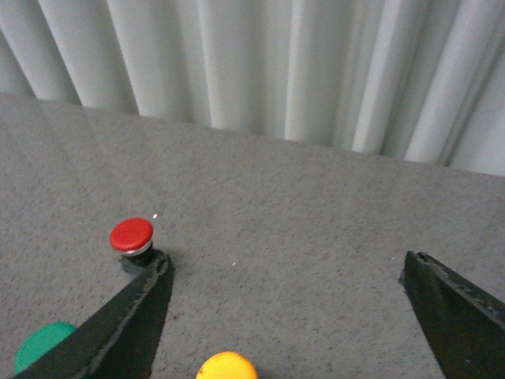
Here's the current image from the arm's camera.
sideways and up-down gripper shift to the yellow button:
2.4 cm to the left; 12.1 cm down
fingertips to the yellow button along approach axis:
4.0 cm
